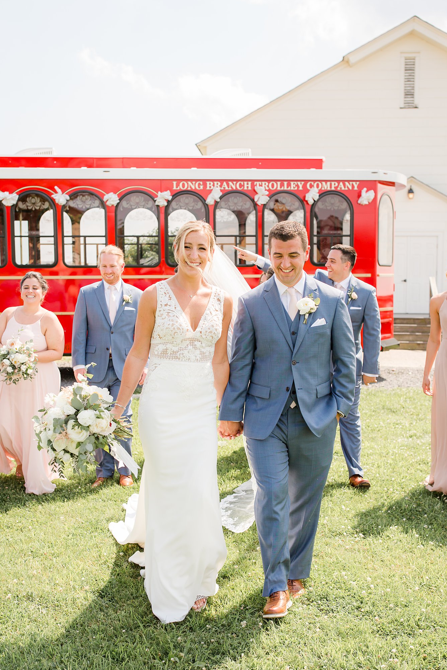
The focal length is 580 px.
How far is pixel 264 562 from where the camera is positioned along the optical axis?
3663 mm

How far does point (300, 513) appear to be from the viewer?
12.6ft

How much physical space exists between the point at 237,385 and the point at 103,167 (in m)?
8.79

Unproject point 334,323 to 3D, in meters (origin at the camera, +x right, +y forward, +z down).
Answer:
(0.72, 3.74, -0.08)

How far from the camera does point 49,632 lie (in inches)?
136

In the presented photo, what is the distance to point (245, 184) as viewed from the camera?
11.6 metres

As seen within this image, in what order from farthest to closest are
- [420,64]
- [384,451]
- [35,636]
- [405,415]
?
1. [420,64]
2. [405,415]
3. [384,451]
4. [35,636]

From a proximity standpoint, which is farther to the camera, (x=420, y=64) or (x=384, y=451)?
(x=420, y=64)

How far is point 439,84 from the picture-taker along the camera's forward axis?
1958 cm

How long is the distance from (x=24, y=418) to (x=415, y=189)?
16366 millimetres

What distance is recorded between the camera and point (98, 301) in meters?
6.22

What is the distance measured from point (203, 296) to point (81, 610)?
7.21 ft

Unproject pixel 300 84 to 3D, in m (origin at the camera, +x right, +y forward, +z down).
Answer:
(2.54, 19.31, -8.24)

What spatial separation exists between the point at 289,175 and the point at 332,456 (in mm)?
8869

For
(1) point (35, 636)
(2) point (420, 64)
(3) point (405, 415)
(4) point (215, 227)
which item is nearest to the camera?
(1) point (35, 636)

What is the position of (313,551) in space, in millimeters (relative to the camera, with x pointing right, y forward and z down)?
(710, 4481, 1703)

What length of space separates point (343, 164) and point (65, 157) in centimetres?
1108

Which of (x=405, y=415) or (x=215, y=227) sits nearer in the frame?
(x=405, y=415)

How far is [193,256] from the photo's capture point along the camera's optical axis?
376cm

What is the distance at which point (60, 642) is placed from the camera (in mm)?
3338

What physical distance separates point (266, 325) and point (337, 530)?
2.16 meters

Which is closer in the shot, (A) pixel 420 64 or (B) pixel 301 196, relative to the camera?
(B) pixel 301 196

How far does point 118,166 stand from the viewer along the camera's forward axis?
11425 millimetres
